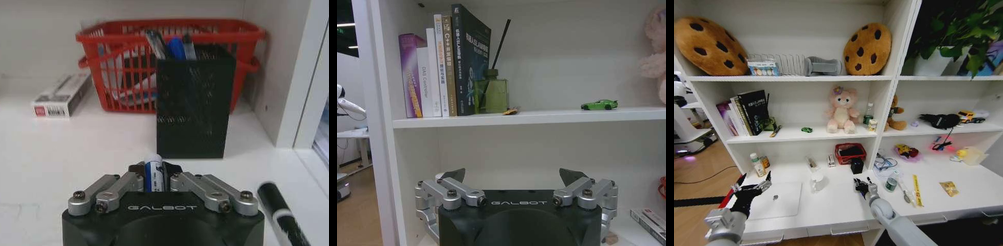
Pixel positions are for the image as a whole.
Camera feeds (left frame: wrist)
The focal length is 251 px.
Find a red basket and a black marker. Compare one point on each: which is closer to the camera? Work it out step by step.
Red basket: at (132, 63), depth: about 32.1 cm
Black marker: at (285, 228), depth: about 17.3 cm
Depths: 17.3 < 32.1
Closer to the camera: black marker
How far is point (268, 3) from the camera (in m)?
0.317
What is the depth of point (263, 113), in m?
0.323
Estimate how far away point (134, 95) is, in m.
0.348
